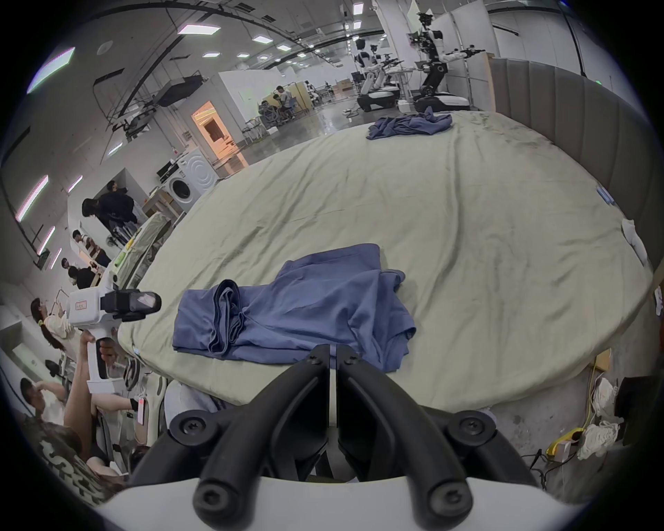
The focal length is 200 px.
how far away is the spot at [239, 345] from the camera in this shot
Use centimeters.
Approx. 26.7 cm
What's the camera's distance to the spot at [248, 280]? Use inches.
Approx. 14.4 in
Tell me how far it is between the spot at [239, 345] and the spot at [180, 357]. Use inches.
Approx. 7.2 in
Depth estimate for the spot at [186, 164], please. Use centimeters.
Approx. 203.9 cm
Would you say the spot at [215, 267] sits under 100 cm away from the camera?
Yep
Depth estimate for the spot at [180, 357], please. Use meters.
Approx. 0.297 m
